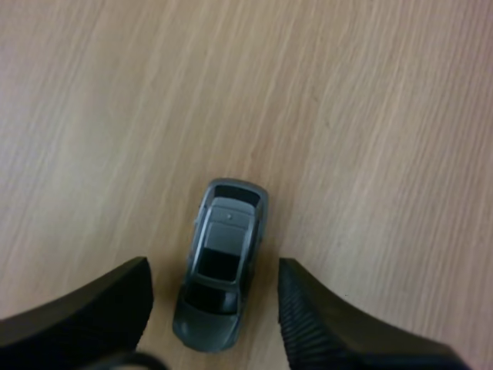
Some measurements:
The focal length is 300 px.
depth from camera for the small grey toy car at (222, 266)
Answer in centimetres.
10.9
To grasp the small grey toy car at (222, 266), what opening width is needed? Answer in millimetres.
25
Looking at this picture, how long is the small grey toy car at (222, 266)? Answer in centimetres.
6.7
